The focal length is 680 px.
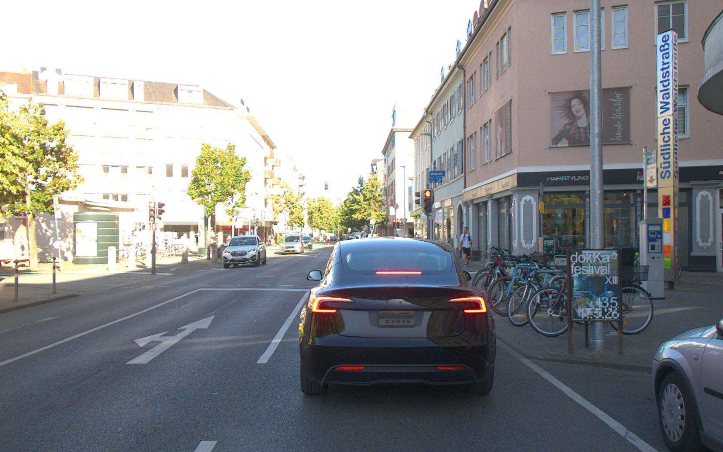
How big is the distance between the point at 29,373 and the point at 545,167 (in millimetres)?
22470

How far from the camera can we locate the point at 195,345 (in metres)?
9.37

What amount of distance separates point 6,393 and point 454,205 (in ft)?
126

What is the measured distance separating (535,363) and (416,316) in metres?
2.79

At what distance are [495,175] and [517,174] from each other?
459 cm

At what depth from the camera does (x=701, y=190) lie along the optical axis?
2506 cm

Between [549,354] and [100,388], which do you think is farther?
[549,354]

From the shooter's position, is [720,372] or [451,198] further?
[451,198]

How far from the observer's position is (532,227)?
27.0m

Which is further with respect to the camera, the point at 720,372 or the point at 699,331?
the point at 699,331

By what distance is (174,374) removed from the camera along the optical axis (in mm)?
7387

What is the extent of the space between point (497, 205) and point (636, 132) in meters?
8.01

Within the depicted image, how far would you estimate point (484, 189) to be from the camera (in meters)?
34.1

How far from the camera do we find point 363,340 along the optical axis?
5.58 meters

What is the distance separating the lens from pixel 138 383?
697 centimetres

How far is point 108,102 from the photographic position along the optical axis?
79743 mm

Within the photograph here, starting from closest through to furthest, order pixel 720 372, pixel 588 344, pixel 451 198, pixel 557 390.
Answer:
1. pixel 720 372
2. pixel 557 390
3. pixel 588 344
4. pixel 451 198

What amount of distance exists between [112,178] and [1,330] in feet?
235

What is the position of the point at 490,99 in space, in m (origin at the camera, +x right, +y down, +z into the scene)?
(6.23, -5.80, 32.55)

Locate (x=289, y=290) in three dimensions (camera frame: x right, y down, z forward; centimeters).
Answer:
(-192, 165, 1804)

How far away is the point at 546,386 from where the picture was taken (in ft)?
21.7

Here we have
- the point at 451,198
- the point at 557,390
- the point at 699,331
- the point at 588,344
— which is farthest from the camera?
the point at 451,198

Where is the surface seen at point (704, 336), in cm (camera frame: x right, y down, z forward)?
(235, 72, 459)
